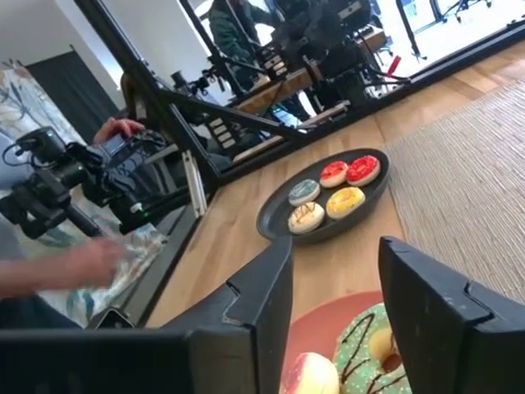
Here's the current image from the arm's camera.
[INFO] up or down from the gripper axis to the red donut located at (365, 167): Down
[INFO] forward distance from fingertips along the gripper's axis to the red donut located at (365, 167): 36.6 centimetres
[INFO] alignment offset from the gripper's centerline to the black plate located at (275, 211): Left by 6.2 centimetres, then down by 14.5 centimetres
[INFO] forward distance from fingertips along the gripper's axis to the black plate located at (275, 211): 38.1 centimetres
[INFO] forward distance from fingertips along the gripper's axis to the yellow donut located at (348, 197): 31.6 centimetres
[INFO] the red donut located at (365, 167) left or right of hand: Right
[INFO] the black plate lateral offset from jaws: Left by 6.2 centimetres
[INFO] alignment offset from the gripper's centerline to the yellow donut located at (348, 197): Right by 3.6 centimetres, then down by 9.9 centimetres
